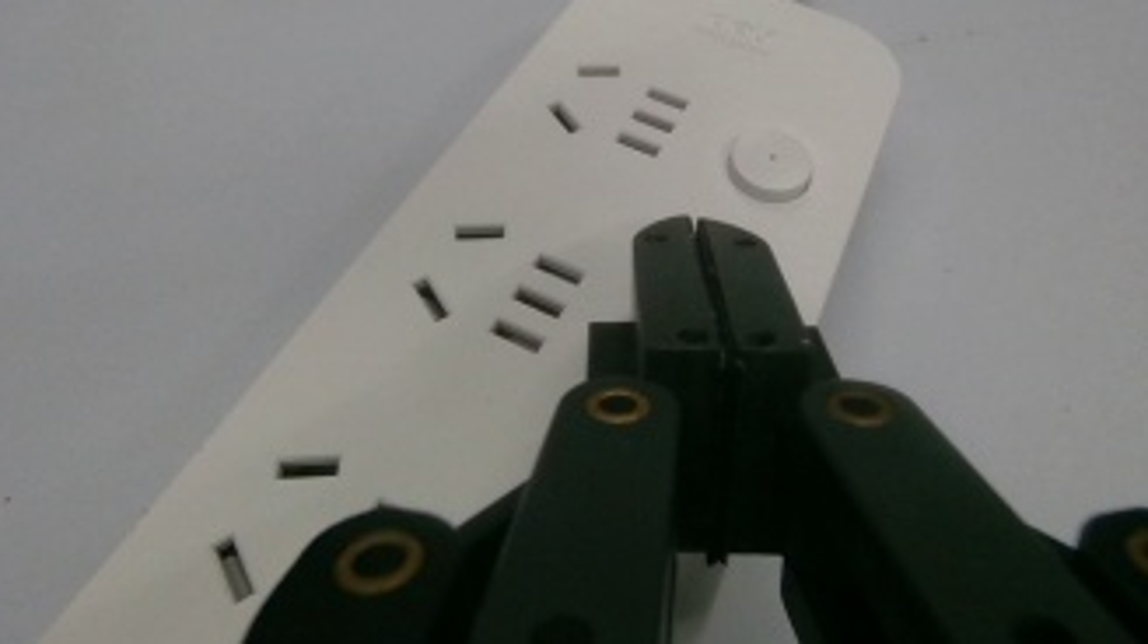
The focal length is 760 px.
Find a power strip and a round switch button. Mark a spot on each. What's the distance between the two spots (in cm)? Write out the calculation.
Power strip: pixel (575, 260), depth ≈ 11.8 cm
Round switch button: pixel (768, 162), depth ≈ 12.9 cm
Gap in the image plane ≈ 3.6 cm
Depth gap = 12.9 - 11.8 = 1.1 cm
Straight-line distance = √(gap in the image plane² + depth gap²) = √(3.6² + 1.1²) = 3.8 cm
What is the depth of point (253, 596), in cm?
8.8
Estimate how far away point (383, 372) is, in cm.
10.5
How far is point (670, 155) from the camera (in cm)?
13.1
